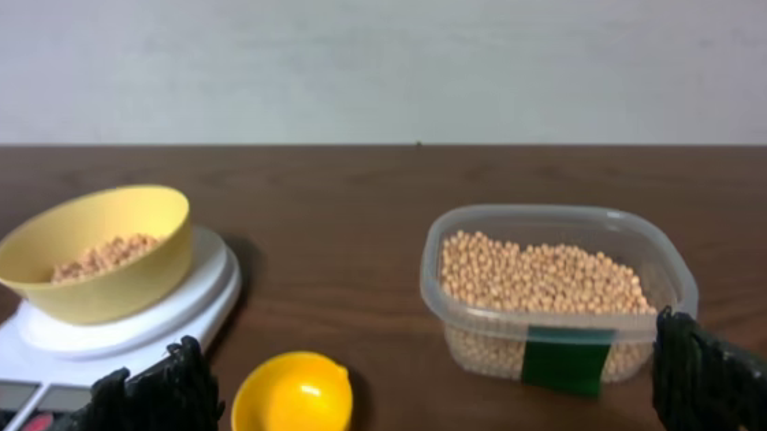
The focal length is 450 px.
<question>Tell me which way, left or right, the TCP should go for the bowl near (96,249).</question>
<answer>left</answer>
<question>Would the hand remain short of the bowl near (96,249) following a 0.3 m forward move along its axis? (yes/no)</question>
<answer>No.</answer>
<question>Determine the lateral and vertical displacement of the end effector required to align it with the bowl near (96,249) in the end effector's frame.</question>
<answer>Left 0.250 m, down 0.095 m.</answer>
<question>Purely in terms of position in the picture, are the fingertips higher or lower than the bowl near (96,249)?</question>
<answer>Lower.</answer>
